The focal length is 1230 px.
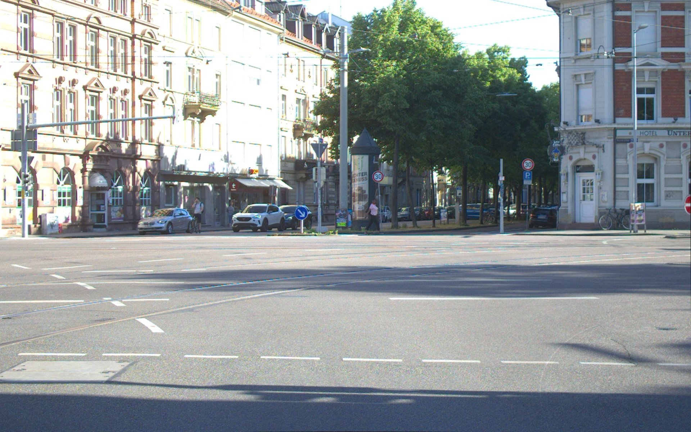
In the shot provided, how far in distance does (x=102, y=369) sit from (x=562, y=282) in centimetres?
1130

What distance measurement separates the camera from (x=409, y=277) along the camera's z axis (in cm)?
2092

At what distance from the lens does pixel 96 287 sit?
1841 centimetres

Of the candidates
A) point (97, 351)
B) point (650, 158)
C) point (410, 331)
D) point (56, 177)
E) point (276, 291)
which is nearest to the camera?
point (97, 351)

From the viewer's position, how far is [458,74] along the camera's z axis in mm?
68921

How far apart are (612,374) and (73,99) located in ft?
191

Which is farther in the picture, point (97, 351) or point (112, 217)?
point (112, 217)

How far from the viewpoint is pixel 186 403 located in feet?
28.3

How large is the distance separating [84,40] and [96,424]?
61.4 meters

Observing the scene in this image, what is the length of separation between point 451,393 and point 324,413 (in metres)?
1.26

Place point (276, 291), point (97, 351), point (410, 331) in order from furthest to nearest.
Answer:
point (276, 291), point (410, 331), point (97, 351)

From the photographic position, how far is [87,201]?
2639 inches

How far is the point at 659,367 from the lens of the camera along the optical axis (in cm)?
1086

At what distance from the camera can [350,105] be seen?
6837 cm

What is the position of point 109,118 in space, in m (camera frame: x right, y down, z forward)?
(-11.00, -4.33, 58.06)

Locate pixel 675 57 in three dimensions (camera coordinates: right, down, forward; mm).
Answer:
(15474, -7126, 57450)

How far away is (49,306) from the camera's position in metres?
15.7

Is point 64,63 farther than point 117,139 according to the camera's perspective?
No

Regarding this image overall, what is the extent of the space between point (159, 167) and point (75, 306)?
60.0 metres

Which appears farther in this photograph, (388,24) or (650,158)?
(388,24)

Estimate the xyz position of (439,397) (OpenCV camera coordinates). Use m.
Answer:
(0.71, 1.36, 9.10)

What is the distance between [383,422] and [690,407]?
7.53ft

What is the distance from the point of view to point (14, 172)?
59.4 meters
